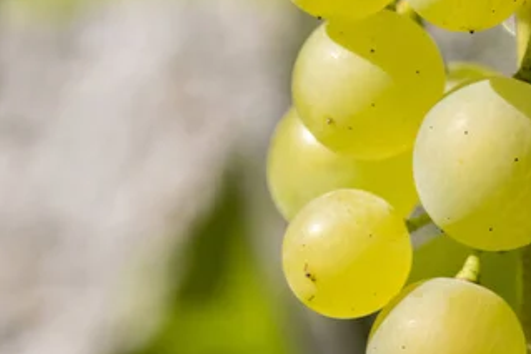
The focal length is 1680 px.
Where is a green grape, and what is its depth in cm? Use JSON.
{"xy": [496, 163], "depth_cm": 16.6}
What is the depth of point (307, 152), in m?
0.20
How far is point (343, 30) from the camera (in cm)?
18.3
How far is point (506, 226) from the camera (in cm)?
16.9
